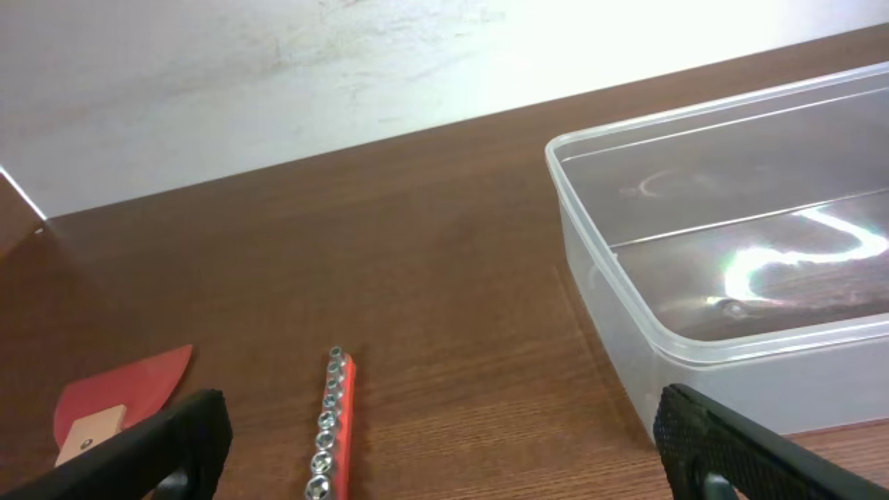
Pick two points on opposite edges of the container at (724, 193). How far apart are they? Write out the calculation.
Physical size ≈ 19.8 cm
Edges: (715, 101), (784, 432)
Size in the image = √((784 − 715)² + (432 − 101)²) = 338 px
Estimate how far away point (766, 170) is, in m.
0.316
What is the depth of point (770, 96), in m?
0.284
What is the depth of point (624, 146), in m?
0.297
